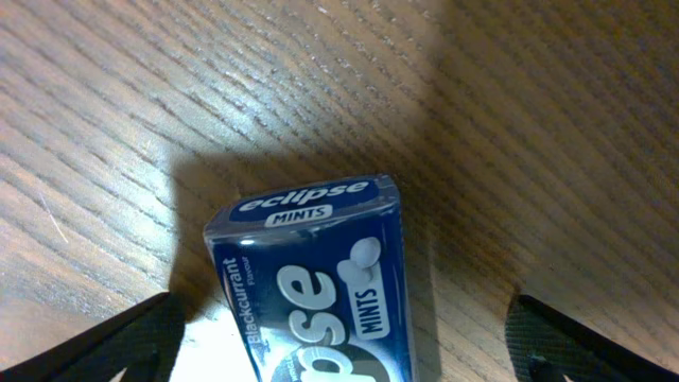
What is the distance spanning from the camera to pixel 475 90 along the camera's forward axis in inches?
3.03

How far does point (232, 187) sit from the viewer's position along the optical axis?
85mm

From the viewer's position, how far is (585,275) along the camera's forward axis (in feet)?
0.300

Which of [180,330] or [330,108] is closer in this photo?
[330,108]

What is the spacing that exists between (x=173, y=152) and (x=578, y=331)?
9.8 cm

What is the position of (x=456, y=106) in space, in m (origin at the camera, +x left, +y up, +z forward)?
(-0.026, 0.019, 0.078)

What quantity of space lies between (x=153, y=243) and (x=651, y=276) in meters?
0.133

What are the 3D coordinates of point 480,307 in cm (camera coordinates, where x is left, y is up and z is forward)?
(-3.8, -3.2, 9.5)

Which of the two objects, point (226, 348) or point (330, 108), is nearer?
point (330, 108)

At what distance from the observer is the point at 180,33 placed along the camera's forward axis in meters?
0.074

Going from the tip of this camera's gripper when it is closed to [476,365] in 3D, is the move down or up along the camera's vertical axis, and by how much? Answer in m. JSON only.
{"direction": "down", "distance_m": 0.018}

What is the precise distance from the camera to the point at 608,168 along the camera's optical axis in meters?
0.082

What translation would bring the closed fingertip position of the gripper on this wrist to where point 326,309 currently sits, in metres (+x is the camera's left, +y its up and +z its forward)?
(0.002, 0.010, -0.026)

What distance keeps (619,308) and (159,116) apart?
5.13 inches

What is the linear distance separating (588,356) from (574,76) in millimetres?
58

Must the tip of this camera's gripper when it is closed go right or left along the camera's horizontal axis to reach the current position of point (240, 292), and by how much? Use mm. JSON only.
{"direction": "left", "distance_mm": 19}

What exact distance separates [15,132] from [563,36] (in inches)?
5.02

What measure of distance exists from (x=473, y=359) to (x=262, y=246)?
0.076 m

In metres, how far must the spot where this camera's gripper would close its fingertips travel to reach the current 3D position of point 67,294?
0.077

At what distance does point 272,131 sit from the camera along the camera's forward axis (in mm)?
81

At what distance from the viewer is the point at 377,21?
0.073m

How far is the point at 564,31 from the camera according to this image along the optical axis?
73 millimetres

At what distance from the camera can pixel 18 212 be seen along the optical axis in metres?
0.088

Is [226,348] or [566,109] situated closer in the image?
[566,109]

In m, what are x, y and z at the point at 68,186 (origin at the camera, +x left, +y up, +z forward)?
(0.069, 0.001, 0.086)
